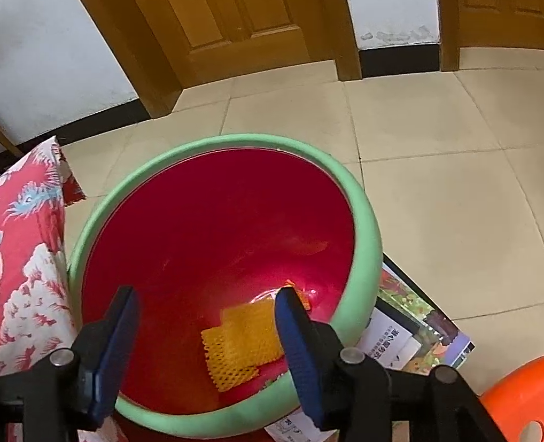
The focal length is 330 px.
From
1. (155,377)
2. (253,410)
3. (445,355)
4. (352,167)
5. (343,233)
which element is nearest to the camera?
(253,410)

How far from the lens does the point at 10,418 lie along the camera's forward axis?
0.168 feet

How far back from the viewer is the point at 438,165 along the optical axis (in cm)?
87.2

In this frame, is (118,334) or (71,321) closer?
(118,334)

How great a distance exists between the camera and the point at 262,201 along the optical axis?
0.33m

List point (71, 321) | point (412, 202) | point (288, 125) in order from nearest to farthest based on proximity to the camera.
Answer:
point (71, 321) → point (412, 202) → point (288, 125)

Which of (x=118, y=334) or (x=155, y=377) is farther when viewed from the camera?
(x=155, y=377)

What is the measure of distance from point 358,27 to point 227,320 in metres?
1.13

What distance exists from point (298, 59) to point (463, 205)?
99.0 centimetres

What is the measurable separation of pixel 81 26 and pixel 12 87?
641 millimetres

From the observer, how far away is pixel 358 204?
0.20 m

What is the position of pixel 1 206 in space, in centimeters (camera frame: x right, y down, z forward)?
(-33.7, -1.7, 31.1)

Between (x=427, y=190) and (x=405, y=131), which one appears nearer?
(x=427, y=190)

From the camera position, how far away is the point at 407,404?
0.230 feet

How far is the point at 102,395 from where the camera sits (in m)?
0.06

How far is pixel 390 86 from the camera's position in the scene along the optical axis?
1.14 meters

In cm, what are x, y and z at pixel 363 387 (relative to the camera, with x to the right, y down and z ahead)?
(2.3, 3.9, 6.9)

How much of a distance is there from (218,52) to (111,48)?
1.620 feet

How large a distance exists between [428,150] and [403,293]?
0.66m

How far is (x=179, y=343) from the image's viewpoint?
1.201 ft

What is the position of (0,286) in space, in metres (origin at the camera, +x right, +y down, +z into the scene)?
(-0.242, 0.064, 0.218)

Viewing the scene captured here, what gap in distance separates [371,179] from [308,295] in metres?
0.57

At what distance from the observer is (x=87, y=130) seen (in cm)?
152.5
